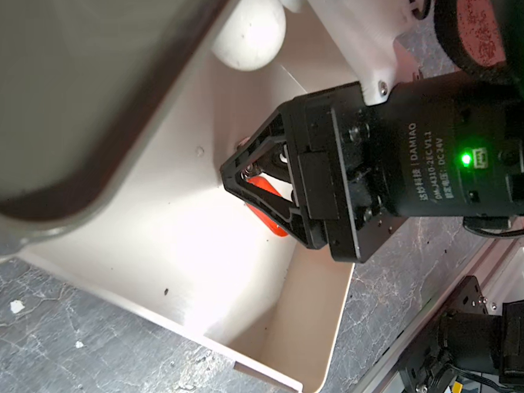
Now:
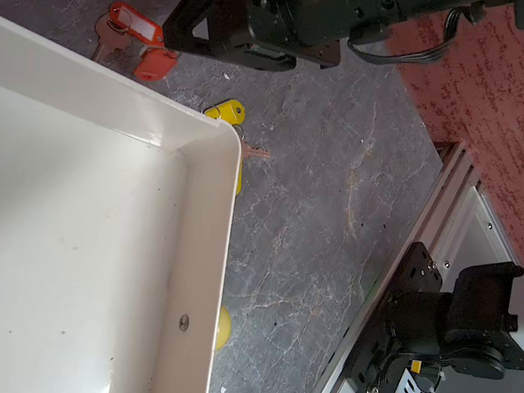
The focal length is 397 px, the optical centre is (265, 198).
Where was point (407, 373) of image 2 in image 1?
[449, 392]
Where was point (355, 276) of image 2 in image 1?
[416, 284]
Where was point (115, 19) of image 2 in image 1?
hidden
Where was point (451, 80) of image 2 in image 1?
hidden
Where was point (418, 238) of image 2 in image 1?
[472, 272]
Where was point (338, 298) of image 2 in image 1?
[401, 297]
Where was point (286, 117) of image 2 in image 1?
hidden
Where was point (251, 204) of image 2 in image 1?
hidden
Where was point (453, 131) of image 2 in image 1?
hidden
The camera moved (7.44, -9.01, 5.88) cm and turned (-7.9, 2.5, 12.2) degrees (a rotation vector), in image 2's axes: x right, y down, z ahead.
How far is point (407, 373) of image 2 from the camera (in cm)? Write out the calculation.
Same point in image 1: (449, 392)
Lens distortion: small, but non-square pixels can throw off triangulation
Depth by eye ≈ 46.9 cm
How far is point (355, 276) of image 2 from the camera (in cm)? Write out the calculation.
Same point in image 1: (416, 284)
Lens distortion: small, but non-square pixels can throw off triangulation
Depth by eye ≈ 44.3 cm
